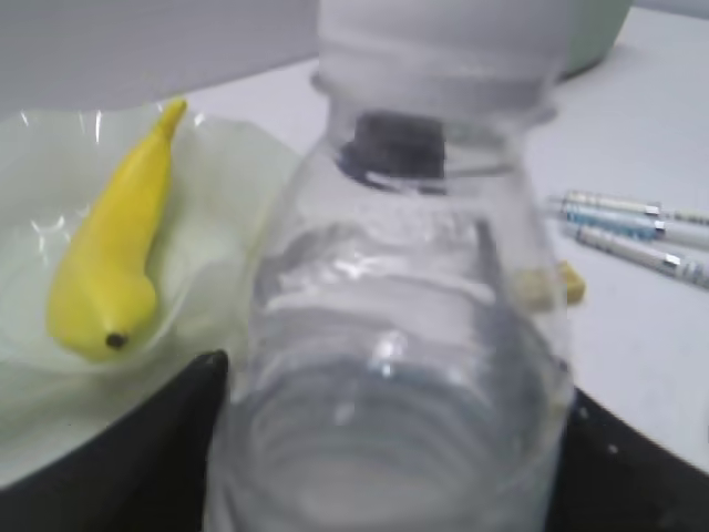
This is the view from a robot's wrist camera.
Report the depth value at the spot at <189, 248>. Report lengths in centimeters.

29.6 cm

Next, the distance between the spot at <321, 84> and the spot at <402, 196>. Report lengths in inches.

7.7 in

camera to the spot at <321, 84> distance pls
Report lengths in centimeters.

49.4 cm

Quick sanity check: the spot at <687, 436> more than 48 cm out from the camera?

Nope

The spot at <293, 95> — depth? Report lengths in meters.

0.473 m

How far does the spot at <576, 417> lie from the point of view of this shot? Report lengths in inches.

3.6 in

